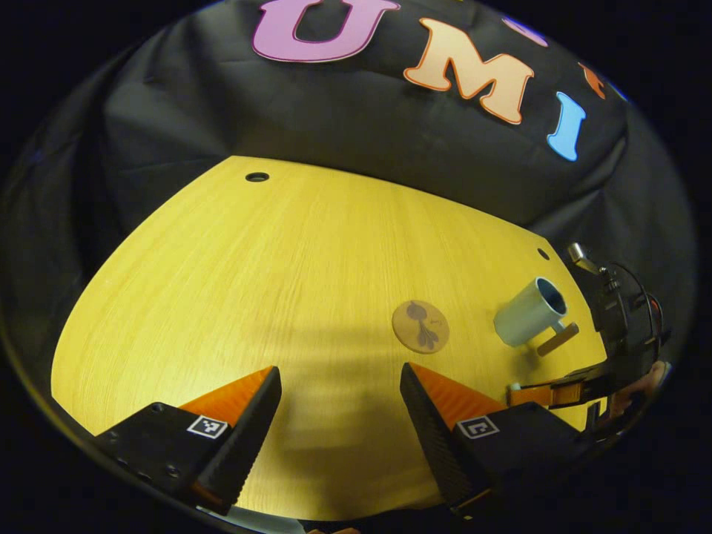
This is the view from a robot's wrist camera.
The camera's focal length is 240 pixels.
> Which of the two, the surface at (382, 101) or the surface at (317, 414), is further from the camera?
the surface at (382, 101)
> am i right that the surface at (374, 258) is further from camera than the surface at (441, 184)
no
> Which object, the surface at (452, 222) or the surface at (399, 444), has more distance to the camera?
the surface at (452, 222)
